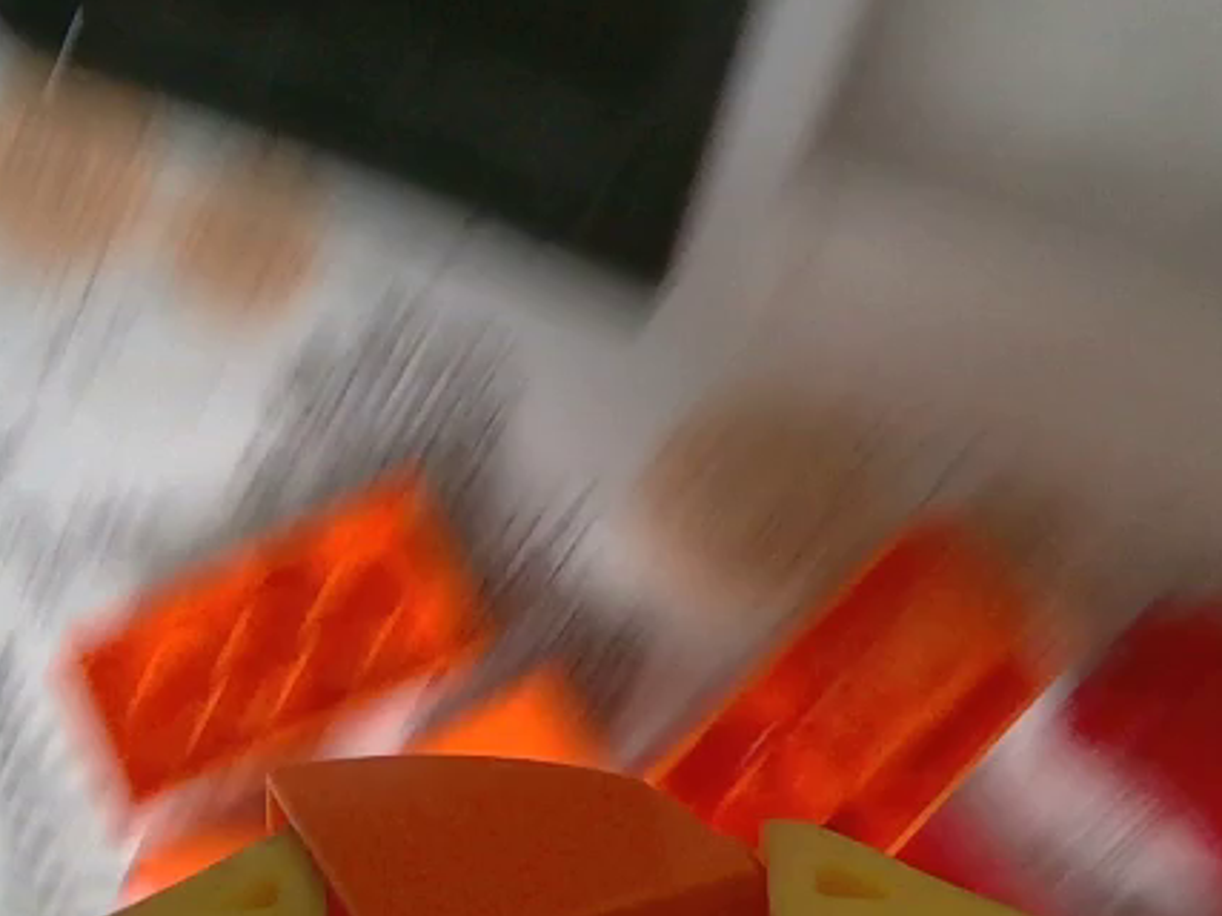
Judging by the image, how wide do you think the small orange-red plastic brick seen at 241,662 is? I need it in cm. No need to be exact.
3
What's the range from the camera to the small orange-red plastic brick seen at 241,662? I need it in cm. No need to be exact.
18
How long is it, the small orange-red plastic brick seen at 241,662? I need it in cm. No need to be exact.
6
